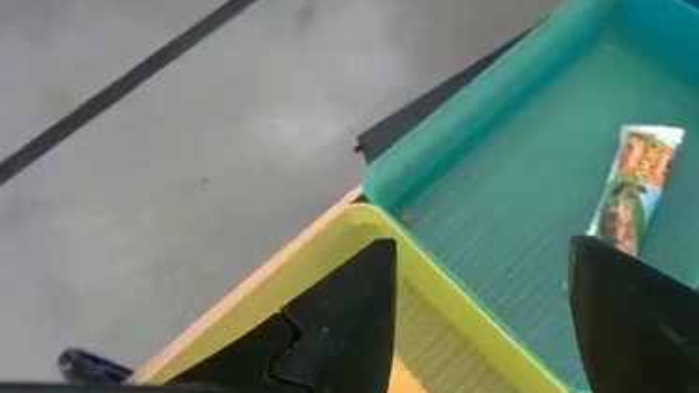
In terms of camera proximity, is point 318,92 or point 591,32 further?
point 318,92

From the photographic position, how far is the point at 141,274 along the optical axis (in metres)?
1.411

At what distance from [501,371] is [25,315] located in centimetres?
134.0

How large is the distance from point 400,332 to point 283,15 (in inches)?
58.96

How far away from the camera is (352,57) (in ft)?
5.267

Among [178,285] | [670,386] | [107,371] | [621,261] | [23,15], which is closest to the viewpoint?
[670,386]

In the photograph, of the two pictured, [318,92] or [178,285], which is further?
[318,92]

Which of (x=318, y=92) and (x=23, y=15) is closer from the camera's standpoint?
(x=318, y=92)

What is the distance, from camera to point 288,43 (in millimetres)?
1681

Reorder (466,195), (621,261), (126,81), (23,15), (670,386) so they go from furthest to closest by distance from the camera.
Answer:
(23,15), (126,81), (466,195), (621,261), (670,386)

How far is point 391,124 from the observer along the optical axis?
885 millimetres

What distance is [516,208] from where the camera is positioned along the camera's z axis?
414 mm

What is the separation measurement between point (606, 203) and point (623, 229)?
0.079 ft

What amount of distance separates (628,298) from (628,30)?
429mm

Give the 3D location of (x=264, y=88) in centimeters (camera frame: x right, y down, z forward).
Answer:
(-22.0, -28.5, 161.4)

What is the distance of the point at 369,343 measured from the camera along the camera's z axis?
0.263 ft

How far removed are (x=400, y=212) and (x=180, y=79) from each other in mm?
1406

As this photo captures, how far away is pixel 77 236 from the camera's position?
1.504m

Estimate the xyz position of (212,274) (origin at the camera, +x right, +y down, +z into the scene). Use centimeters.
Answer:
(-29.5, 16.8, 137.0)

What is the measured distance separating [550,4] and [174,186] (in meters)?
1.073

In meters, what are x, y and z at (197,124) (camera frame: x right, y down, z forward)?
(-0.389, -0.188, 1.603)

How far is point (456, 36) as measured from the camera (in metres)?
1.560

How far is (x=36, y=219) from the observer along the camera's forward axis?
1.558m
